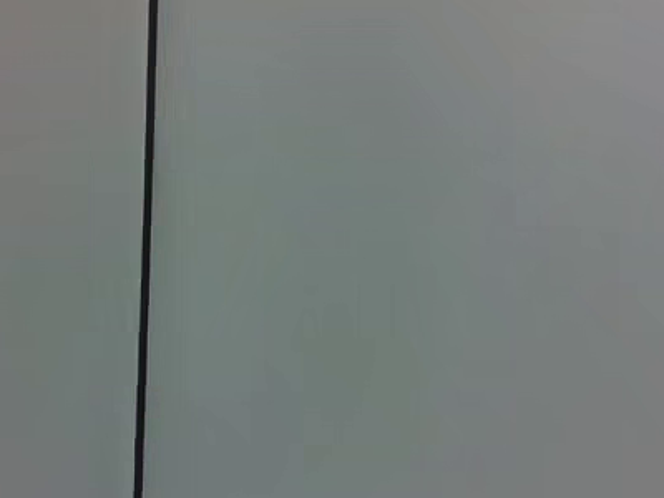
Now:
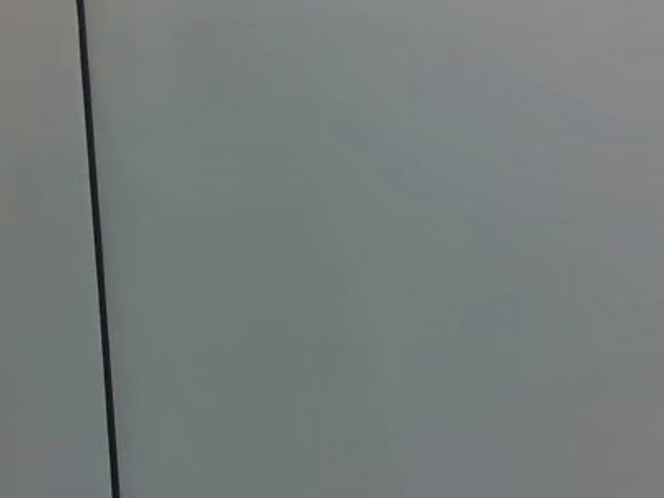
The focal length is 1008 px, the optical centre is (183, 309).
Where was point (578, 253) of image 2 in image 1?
out of view
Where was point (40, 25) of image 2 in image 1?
out of view
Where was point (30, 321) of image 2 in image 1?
[60, 207]
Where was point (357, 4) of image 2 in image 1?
out of view
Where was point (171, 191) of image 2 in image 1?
[232, 72]
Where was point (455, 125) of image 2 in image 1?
[573, 18]
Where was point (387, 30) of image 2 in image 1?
out of view
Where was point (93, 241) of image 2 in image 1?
[138, 122]
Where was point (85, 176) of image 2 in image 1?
[135, 46]
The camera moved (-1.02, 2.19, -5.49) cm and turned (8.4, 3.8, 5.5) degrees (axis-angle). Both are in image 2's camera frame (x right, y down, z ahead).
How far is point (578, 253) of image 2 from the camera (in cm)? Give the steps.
Match in image 1: out of view, so can't triangulate
Depth ≈ 57.2 cm
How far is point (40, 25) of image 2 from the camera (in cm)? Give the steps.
Match in image 1: out of view, so can't triangulate
Depth ≈ 54.7 cm
